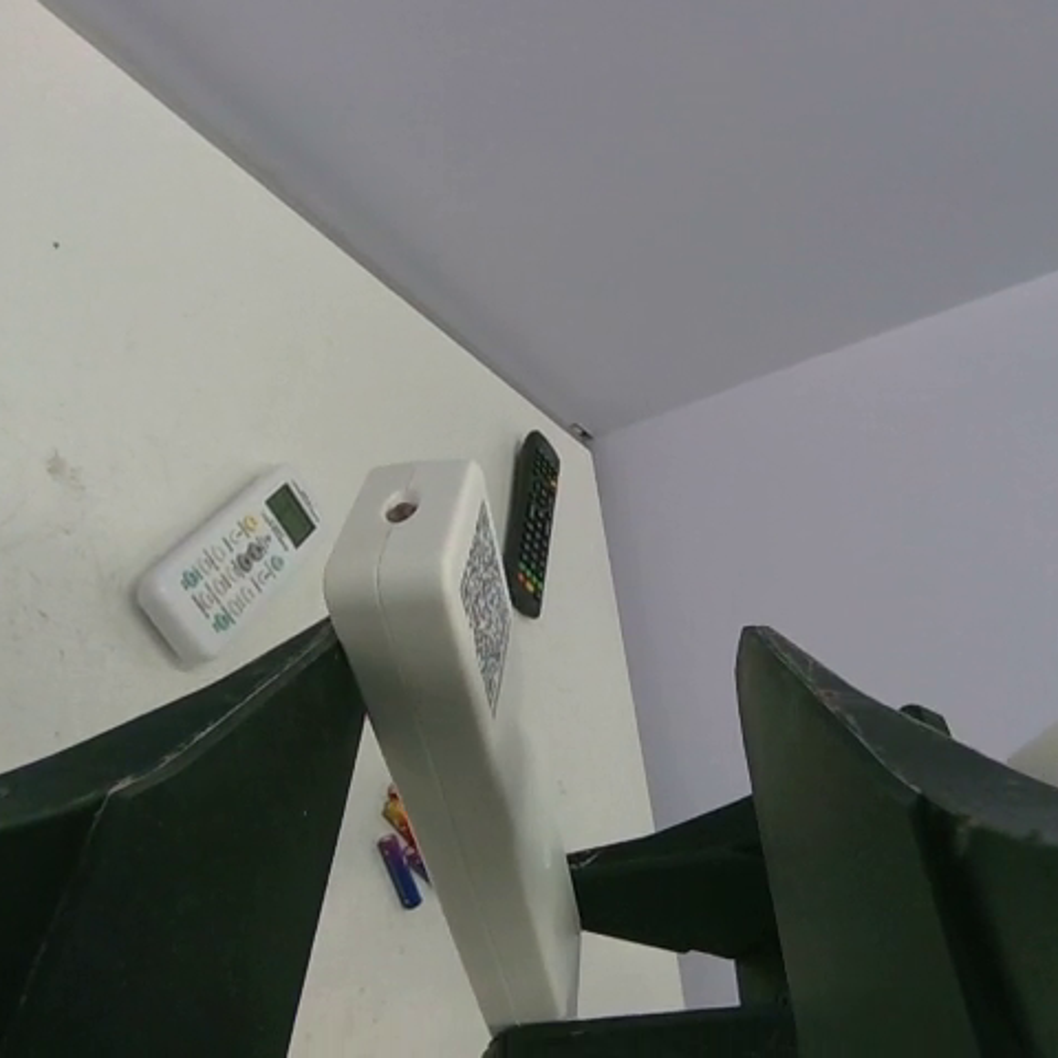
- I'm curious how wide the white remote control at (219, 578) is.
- 5cm
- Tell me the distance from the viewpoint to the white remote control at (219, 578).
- 41cm
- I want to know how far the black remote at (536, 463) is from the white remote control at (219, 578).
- 41cm
